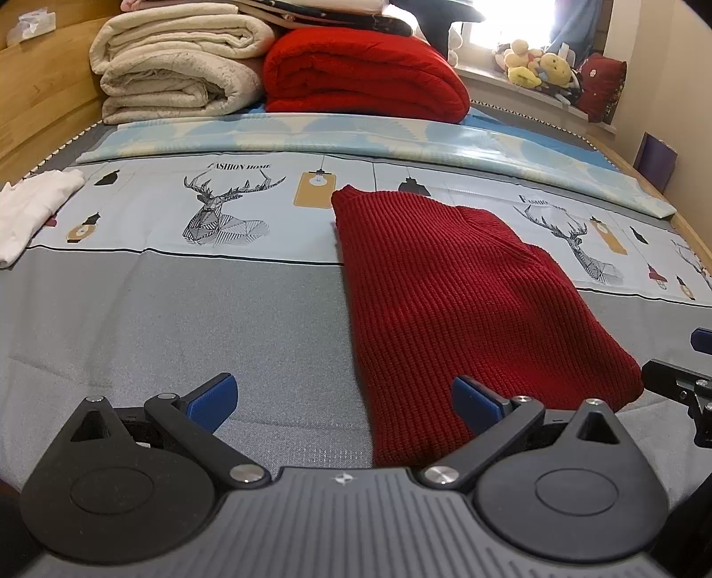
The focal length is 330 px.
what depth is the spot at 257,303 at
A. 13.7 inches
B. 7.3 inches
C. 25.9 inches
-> A.
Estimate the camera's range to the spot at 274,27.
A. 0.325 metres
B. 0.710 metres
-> B.
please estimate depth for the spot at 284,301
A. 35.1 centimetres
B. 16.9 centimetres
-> A.
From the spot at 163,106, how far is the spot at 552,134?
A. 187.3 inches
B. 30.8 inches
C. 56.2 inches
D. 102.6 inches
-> C.
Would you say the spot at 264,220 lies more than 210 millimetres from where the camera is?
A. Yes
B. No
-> A.
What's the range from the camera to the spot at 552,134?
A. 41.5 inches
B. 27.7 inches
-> A.
